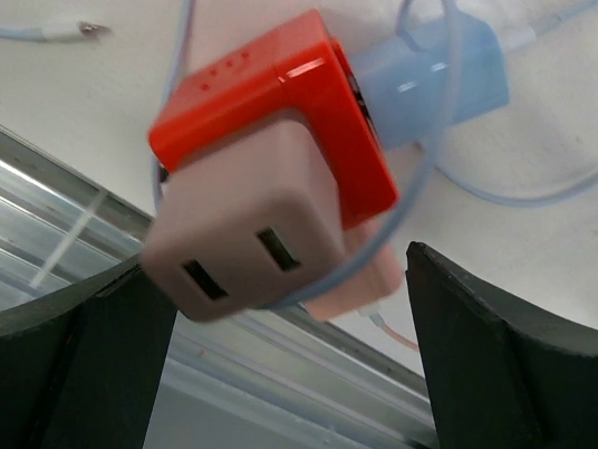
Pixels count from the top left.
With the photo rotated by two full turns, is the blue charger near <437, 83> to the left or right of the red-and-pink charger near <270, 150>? Right.
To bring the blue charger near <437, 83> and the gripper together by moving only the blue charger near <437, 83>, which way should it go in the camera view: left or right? Left.
